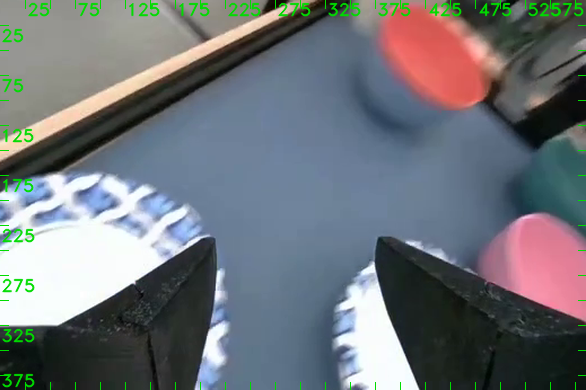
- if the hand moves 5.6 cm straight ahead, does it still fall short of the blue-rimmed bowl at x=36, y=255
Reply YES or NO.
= YES.
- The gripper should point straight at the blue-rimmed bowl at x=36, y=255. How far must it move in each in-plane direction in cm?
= 16.1 left, 6.7 down
